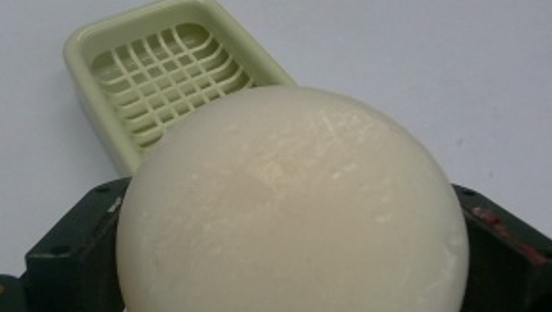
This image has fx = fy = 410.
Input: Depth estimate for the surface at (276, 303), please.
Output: 61 millimeters
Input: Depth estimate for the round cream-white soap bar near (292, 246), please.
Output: 65 millimeters
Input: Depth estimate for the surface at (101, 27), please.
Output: 201 millimeters
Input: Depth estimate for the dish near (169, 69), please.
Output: 218 millimeters
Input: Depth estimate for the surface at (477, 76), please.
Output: 258 millimeters
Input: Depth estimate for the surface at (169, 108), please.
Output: 195 millimeters
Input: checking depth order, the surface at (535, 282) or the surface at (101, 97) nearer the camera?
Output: the surface at (535, 282)
